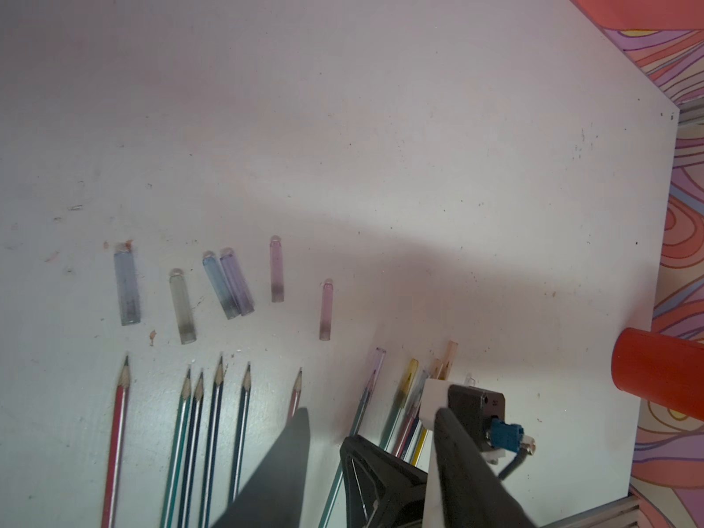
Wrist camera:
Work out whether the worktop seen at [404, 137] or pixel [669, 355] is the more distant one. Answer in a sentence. Pixel [669, 355] is further away.
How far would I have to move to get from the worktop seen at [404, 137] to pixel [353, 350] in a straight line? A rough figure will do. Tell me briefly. 21 cm
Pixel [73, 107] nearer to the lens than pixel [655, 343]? yes
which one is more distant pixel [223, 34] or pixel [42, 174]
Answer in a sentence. I'd go with pixel [223, 34].
